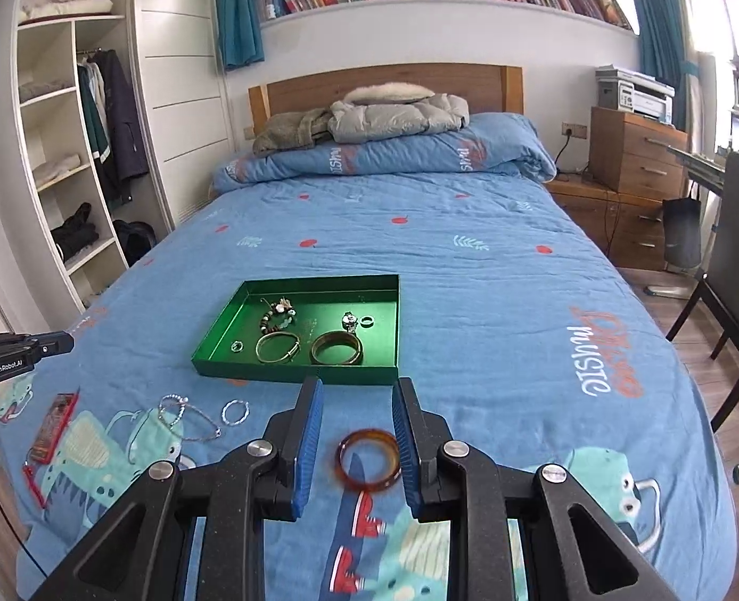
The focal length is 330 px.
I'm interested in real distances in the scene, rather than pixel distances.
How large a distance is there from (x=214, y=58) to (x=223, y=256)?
168.9cm

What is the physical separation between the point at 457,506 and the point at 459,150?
1.376 meters

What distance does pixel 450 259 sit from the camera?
673 millimetres

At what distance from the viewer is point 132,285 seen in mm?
729

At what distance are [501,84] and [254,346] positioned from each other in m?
1.734

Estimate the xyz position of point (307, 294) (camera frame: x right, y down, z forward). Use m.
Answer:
(-0.113, -0.011, 0.593)

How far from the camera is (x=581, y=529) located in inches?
1.96

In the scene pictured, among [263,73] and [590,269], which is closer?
[590,269]

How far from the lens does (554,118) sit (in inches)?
56.44

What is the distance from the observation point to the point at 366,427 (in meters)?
0.356

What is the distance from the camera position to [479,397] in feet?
1.233

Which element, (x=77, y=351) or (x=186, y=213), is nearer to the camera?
(x=77, y=351)

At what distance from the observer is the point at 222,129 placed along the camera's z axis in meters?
1.732

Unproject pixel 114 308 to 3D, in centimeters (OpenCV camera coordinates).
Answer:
(-63.9, 2.1, 64.2)

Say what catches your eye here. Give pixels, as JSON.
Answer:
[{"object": "chain", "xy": [190, 420]}, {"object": "amber bangle", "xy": [369, 461]}]

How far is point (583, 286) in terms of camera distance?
550mm

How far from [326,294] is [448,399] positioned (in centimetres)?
30.0

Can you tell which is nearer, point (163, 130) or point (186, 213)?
point (163, 130)
